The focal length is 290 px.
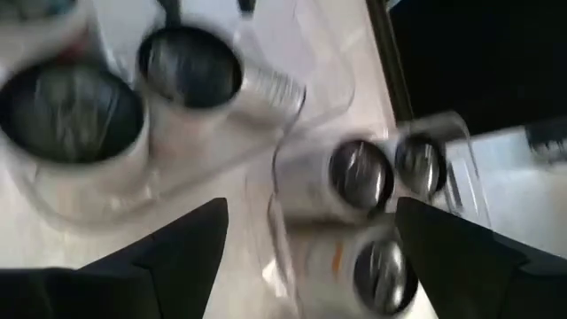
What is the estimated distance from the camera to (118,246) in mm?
263

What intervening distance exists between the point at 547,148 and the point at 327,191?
3.175 metres

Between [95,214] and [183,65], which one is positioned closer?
[183,65]

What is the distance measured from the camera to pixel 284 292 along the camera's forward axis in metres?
0.324

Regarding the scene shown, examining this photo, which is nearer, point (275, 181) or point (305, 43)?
point (275, 181)

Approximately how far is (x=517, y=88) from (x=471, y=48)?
16.5 centimetres

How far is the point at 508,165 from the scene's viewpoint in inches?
87.49

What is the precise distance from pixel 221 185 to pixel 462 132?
0.959 ft

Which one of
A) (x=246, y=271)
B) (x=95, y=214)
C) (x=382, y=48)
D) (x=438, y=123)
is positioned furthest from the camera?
(x=382, y=48)

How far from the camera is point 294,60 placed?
386 millimetres

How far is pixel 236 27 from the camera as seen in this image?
35.6 centimetres

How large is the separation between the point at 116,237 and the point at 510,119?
0.948 metres

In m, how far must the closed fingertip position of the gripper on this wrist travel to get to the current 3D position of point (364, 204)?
0.093

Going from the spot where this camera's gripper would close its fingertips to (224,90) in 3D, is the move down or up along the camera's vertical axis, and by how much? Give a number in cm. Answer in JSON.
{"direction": "up", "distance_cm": 6.6}

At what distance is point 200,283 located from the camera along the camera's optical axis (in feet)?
0.267

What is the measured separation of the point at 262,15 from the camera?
0.376m

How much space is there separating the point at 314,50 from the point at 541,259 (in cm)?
38.5

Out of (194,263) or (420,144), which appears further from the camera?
(420,144)

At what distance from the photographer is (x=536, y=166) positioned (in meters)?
2.395

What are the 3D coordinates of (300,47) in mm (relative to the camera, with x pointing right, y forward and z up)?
(19, 394, 156)

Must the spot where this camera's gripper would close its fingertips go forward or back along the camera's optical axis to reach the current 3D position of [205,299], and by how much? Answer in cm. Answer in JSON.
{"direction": "back", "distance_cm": 2.4}

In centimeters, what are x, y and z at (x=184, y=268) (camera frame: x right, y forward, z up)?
(-2.6, 7.1, -2.7)

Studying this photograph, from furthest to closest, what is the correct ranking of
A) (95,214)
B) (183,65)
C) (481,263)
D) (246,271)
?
1. (246,271)
2. (95,214)
3. (183,65)
4. (481,263)

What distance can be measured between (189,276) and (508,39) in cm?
95.1

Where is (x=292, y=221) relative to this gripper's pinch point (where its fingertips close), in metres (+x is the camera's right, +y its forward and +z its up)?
(-0.006, 0.130, -0.033)

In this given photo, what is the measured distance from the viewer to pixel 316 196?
0.650 feet

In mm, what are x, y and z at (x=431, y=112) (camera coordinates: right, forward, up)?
(487, 966, 163)
